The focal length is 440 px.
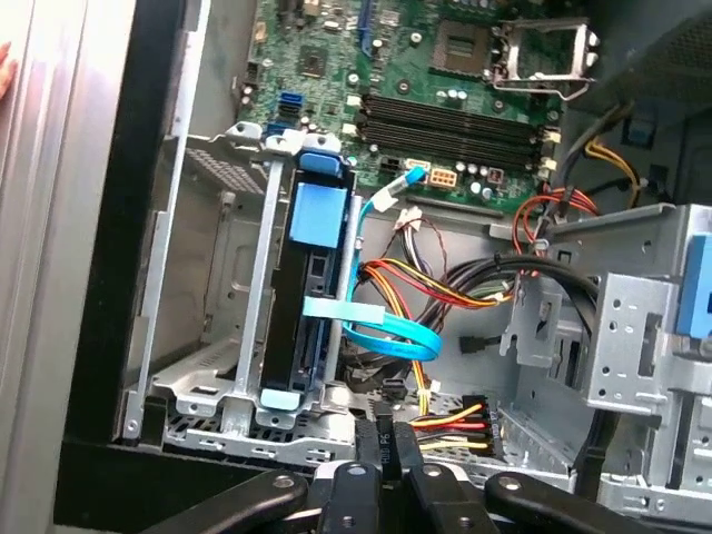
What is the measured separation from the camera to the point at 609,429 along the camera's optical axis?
21.3cm

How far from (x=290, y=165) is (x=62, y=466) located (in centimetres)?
15.8

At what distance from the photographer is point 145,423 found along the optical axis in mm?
183

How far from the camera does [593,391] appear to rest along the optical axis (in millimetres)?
197

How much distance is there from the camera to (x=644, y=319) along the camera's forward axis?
0.649 ft

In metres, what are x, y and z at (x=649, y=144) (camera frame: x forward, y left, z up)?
(0.359, -0.242, 0.107)

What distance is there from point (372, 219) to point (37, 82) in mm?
291

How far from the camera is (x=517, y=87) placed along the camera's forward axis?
342 mm

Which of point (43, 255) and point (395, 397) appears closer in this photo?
point (395, 397)

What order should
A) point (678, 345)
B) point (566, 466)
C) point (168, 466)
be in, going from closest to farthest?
point (168, 466), point (678, 345), point (566, 466)

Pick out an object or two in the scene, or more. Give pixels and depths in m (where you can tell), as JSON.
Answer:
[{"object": "disk", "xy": [313, 292], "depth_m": 0.201}, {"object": "blue data cable", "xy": [392, 337]}]

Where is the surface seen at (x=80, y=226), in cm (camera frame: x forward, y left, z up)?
(35.2, 22.2, 3.8)

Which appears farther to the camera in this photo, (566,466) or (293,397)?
(566,466)

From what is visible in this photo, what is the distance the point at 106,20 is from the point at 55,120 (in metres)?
0.09

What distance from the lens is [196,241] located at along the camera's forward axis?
29.9cm

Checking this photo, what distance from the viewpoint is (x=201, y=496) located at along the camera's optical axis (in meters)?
0.18

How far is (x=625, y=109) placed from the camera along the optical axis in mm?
333

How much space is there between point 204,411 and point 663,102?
378 millimetres
